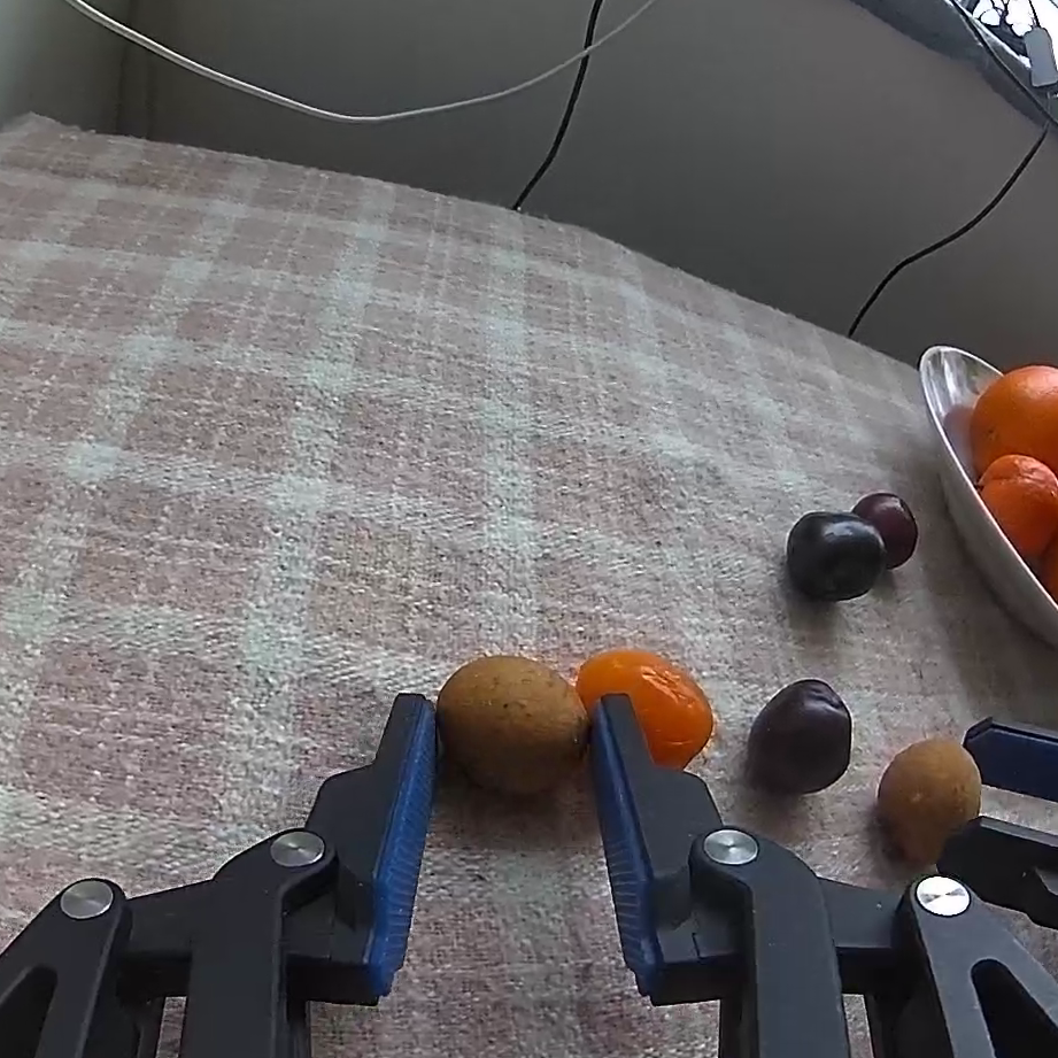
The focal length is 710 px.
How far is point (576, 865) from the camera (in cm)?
11.8
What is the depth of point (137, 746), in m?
0.103
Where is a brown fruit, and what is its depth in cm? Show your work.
Location: (511, 721)
Edge pixels: (512, 656), (512, 794)
Size in the image = 794 - 656 = 138 px
Real size ≈ 2.4 cm
Depth = focal length * real size / size in the image = 710 * 2.4 / 138 = 12.3 cm
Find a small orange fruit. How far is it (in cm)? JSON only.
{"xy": [1021, 493], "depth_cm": 20.4}
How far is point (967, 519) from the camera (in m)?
0.209
